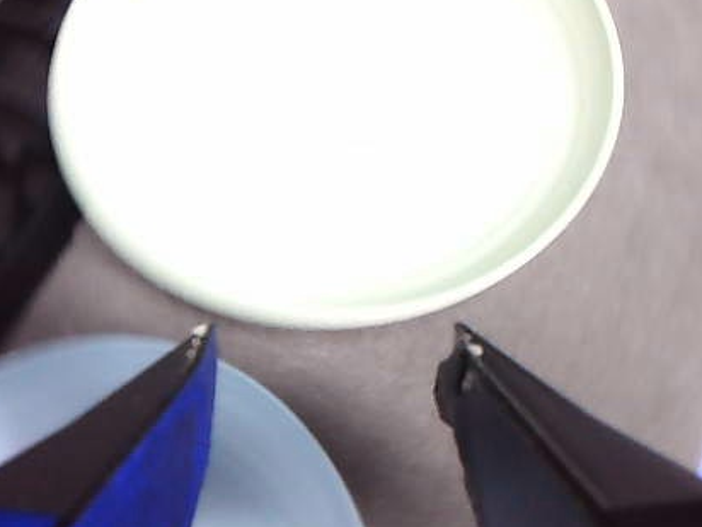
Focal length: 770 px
To aim straight at the blue plate at (270, 510), how far up or down in the gripper frame should the gripper travel? -> The up/down move of the end effector in its own frame that lines it up with the blue plate at (270, 510) is 4.9 inches down.
Operator question: is the blue plate at (270, 510) to the gripper's left in this view? Write 1 for yes and 0 for no. -> 1
What's the approach distance from the fingertips to the green plate at (338, 84)? -> The approach depth from the fingertips to the green plate at (338, 84) is about 7.7 inches.
